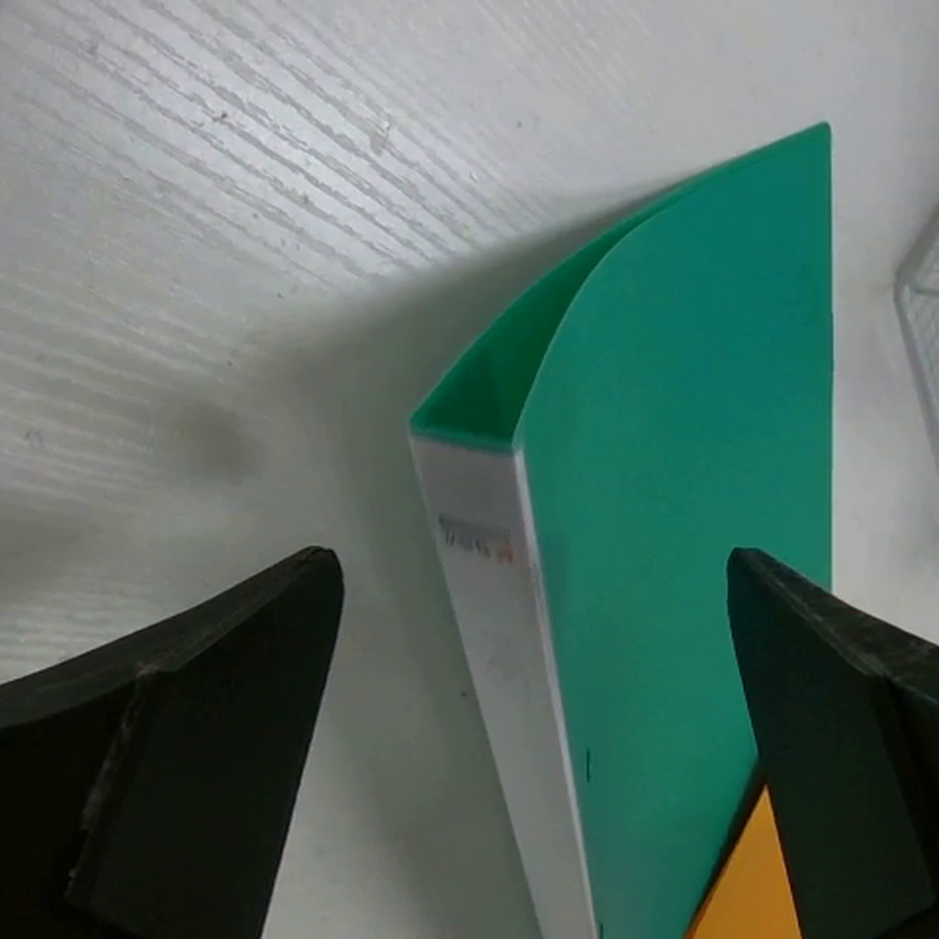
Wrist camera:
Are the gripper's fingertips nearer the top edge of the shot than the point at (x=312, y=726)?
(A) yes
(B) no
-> A
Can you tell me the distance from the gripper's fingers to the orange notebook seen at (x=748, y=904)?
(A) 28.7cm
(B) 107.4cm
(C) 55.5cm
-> A
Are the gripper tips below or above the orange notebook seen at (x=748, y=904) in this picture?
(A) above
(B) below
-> A
